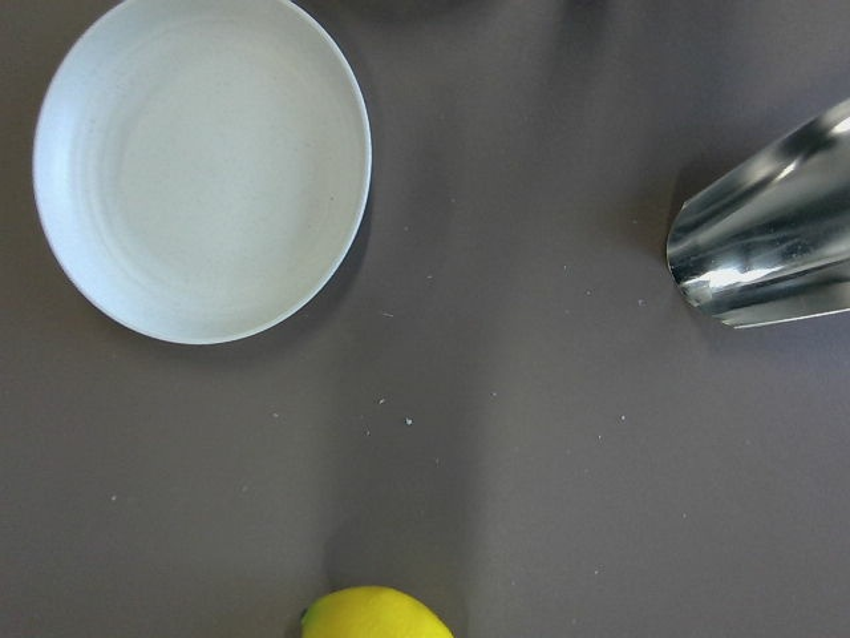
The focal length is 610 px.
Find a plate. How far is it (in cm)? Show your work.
Position in the image: (201, 166)
Opposite edges: (33, 172), (369, 172)
Size in pixels = 369 − 33 = 336 px
Real size ≈ 20.4 cm
Depth = focal length × real size ÷ size in pixels = 610 × 20.4 ÷ 336 = 37.0 cm
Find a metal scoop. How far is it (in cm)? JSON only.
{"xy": [764, 239], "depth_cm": 30.7}
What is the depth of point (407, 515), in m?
0.357
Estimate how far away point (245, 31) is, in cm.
35.8
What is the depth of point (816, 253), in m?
0.302
